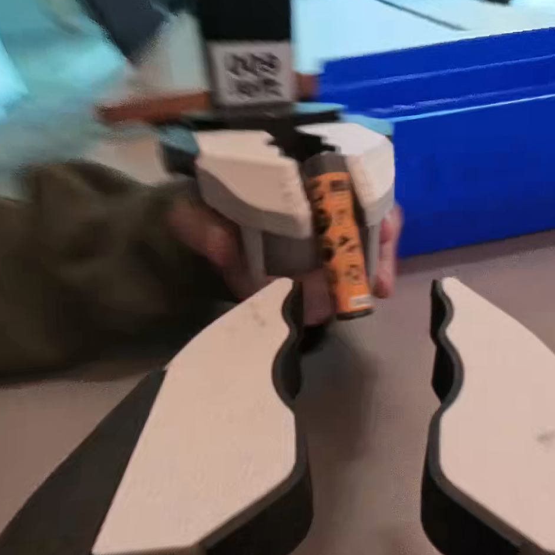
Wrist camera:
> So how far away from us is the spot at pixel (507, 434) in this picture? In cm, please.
Relative to the camera, the spot at pixel (507, 434) sits at a depth of 7.1cm.
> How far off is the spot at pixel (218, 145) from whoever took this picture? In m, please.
The depth of the spot at pixel (218, 145) is 0.171m.
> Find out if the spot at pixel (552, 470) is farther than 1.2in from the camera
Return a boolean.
True
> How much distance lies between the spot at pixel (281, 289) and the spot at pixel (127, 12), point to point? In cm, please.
From the spot at pixel (281, 289) to the spot at pixel (127, 12) it is 135.1cm.
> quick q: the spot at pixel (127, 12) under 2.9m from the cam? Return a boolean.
True
